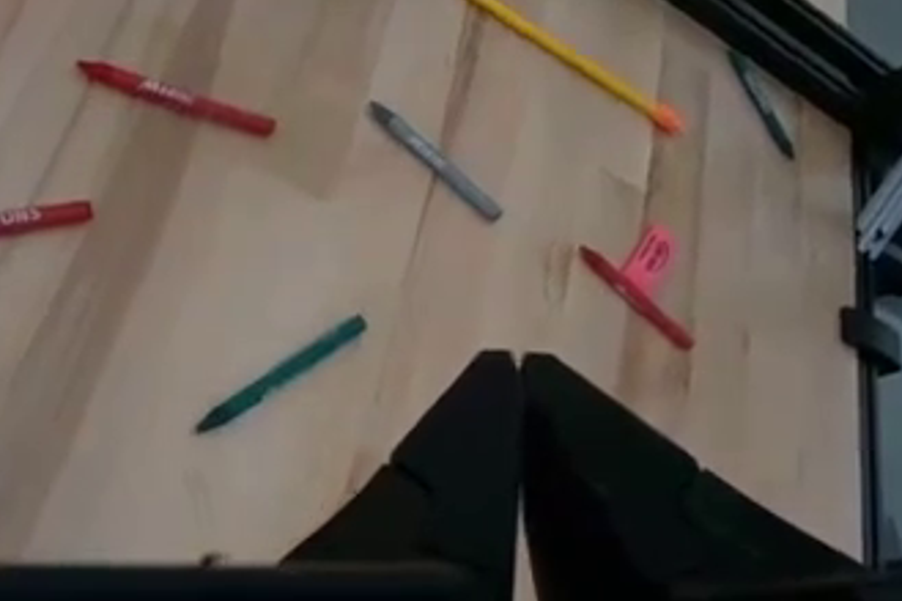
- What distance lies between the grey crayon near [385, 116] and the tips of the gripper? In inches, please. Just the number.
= 13.9
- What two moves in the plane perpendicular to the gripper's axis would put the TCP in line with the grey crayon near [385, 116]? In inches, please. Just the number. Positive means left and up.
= [+1.7, -1.4]
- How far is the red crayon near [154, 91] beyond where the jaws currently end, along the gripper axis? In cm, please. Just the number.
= 28.9
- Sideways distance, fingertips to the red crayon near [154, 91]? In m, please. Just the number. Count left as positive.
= +0.140
